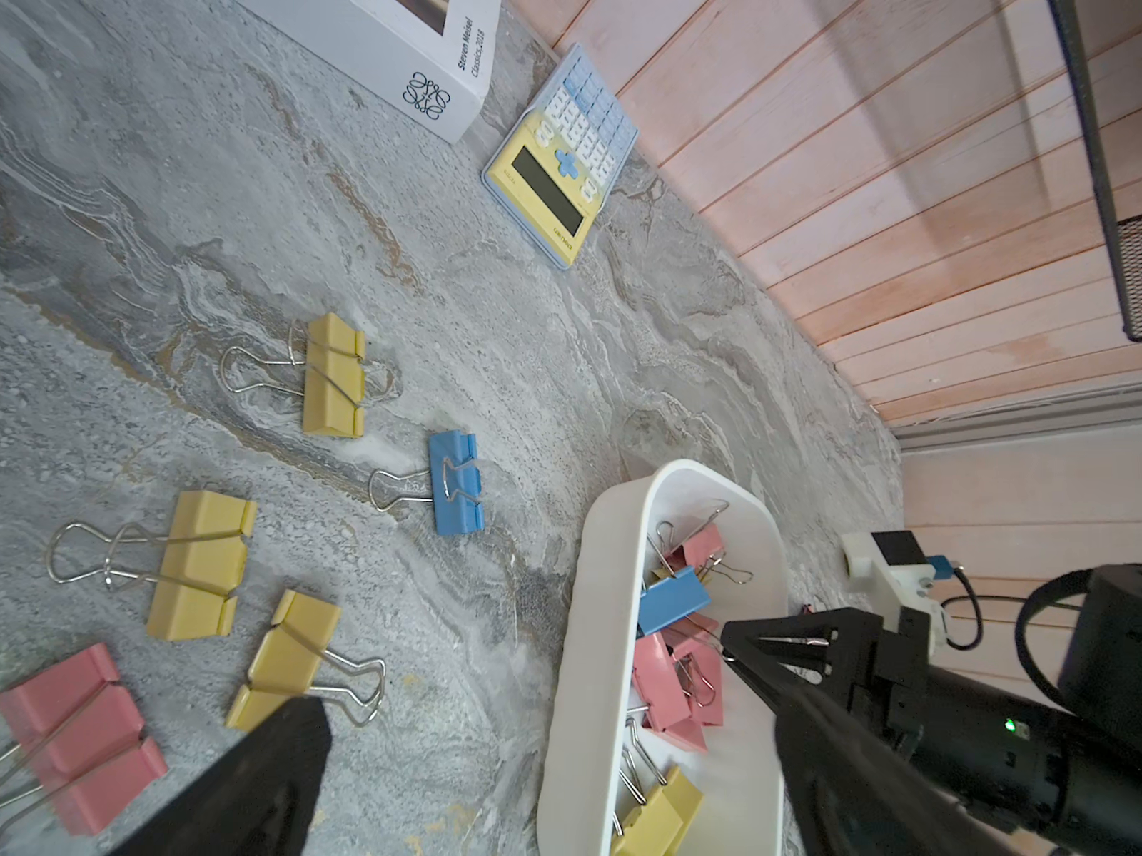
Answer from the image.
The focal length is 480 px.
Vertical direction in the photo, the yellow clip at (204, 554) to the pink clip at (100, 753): down.
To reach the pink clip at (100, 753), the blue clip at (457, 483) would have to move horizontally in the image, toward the left.
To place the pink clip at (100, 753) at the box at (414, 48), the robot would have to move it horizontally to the right in the image.
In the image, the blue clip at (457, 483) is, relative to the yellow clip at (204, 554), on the right.
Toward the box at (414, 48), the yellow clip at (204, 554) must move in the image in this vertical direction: up.
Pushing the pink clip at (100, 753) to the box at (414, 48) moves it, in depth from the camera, farther
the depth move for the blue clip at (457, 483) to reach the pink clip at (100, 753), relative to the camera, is closer
